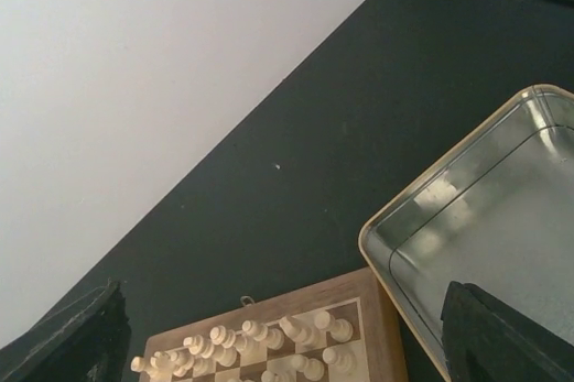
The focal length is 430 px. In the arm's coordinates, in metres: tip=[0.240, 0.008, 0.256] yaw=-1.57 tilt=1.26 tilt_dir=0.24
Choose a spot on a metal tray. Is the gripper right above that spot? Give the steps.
Metal tray: pixel (520, 214)
Where the gripper would land: below the picture
Offset right in the picture: about 0.037 m
Offset up in the picture: about 0.147 m
Picture right, in the arm's axes = (cos(yaw), sin(yaw)) = (cos(-1.57), sin(-1.57)) = (0.001, -1.000)
Picture up, in the arm's axes = (-sin(yaw), cos(yaw)) = (1.000, 0.001)
Move = offset right * picture right + offset up * picture up = 0.037 * (0.001, -1.000) + 0.147 * (1.000, 0.001) = (0.147, -0.037) m
New position = tip + move = (0.240, 0.008) + (0.147, -0.037) = (0.387, -0.029) m
Length of the move = sqrt(0.147^2 + (-0.037)^2) = 0.152 m
Lined up (within 0.02 m)? 0.152 >= 0.02, so no
